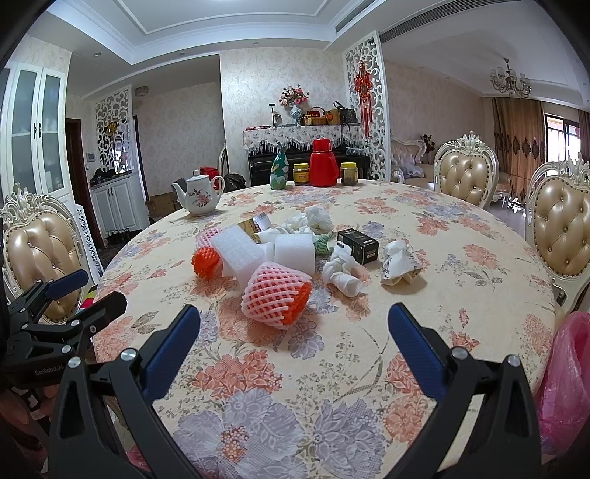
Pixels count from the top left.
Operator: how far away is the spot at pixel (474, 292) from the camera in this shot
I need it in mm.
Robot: 287 mm.
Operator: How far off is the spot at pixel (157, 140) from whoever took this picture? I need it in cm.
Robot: 339 cm.
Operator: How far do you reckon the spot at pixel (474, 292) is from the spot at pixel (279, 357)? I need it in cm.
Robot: 33 cm.
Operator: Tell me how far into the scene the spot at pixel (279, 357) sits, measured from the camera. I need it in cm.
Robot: 24 cm.
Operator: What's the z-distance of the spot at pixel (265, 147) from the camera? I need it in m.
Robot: 2.58 m.
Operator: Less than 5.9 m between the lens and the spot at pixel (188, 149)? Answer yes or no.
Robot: Yes.
